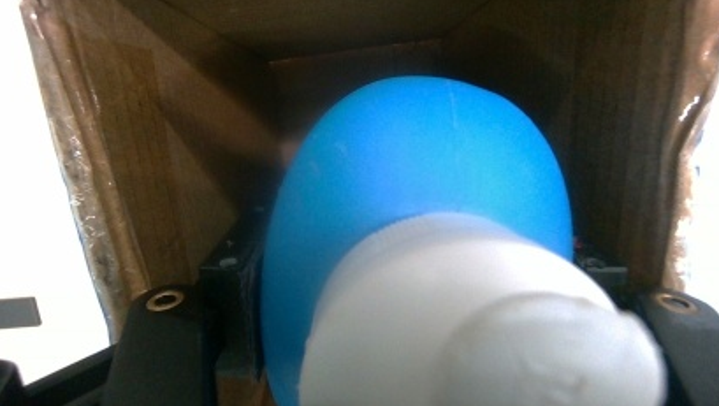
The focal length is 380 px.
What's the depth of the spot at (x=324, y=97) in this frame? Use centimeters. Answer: 21.4 cm
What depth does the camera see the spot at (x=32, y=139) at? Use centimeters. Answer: 23.2 cm
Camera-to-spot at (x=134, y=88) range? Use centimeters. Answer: 7.2 cm
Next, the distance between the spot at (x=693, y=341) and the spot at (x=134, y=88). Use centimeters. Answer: 10.9 cm
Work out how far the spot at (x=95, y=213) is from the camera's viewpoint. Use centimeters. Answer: 6.1 cm
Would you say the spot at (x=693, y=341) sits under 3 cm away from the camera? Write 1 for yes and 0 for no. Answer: 0
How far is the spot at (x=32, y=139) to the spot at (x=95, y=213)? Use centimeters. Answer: 23.8 cm
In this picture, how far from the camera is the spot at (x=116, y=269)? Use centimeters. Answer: 6.1 cm
